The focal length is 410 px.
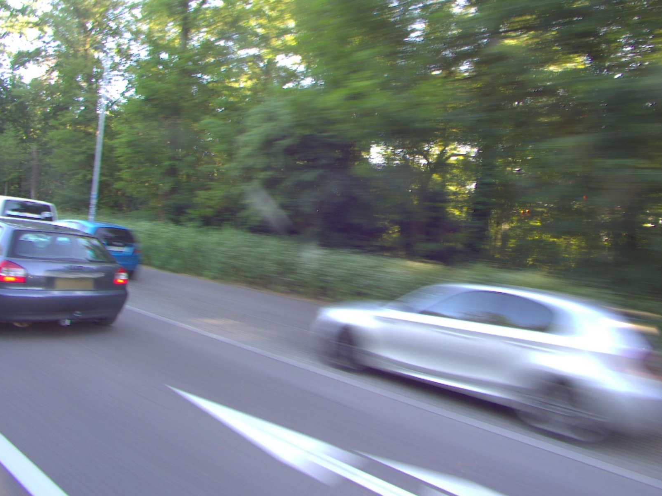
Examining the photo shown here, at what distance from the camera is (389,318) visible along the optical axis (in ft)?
16.8

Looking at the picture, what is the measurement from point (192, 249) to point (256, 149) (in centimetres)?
435

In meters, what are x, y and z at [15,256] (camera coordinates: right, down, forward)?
(-3.57, 0.10, 4.89)

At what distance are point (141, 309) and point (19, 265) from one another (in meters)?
1.42

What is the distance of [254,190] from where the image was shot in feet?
42.8

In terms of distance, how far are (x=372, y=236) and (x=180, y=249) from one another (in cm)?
712

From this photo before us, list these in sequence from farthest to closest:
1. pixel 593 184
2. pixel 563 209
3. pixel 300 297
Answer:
1. pixel 300 297
2. pixel 563 209
3. pixel 593 184

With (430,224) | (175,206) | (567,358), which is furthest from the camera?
(175,206)

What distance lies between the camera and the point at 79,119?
26873 millimetres

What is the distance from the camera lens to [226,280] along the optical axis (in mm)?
13353

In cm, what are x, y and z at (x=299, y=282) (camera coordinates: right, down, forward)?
(-91, 95, 1192)

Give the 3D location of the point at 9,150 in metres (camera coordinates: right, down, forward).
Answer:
(-18.95, -5.53, 25.65)

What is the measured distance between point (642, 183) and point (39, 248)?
8004 mm

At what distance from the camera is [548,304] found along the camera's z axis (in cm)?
425

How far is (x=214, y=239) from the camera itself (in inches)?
576

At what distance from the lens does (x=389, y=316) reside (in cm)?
516

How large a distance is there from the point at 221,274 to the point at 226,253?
28.3 inches

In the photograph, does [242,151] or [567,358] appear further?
[242,151]

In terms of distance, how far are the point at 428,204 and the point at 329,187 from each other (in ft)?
14.6

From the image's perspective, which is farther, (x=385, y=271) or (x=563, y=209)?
(x=385, y=271)

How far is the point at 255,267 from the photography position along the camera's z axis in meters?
12.6

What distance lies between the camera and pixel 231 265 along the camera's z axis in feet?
44.0

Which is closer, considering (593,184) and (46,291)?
(46,291)
